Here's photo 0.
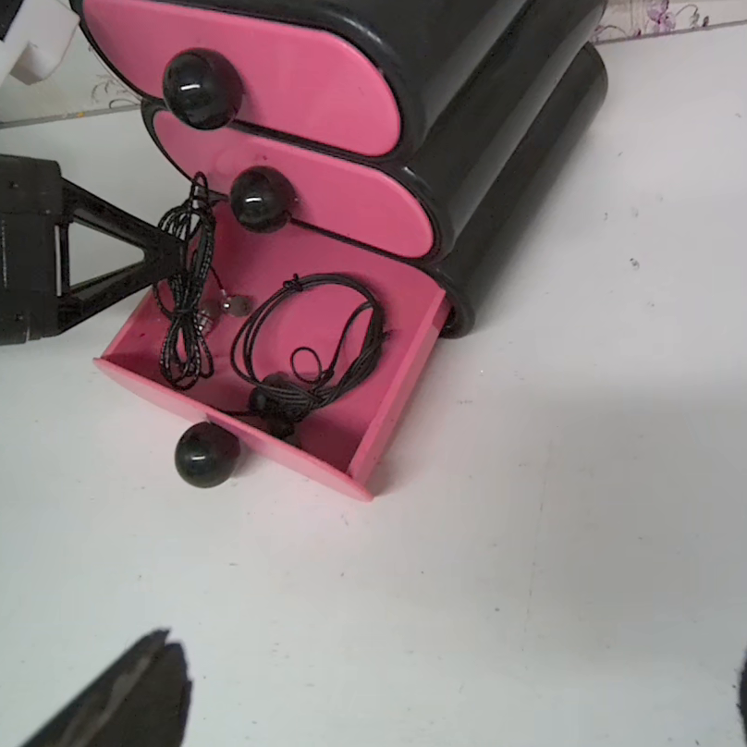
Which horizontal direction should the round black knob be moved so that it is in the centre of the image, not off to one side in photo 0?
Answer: Right.
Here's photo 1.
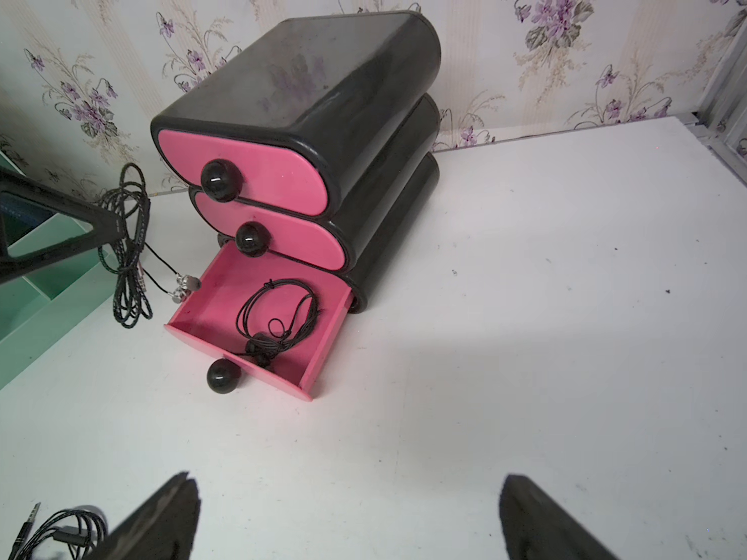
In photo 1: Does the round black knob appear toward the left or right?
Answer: Left.
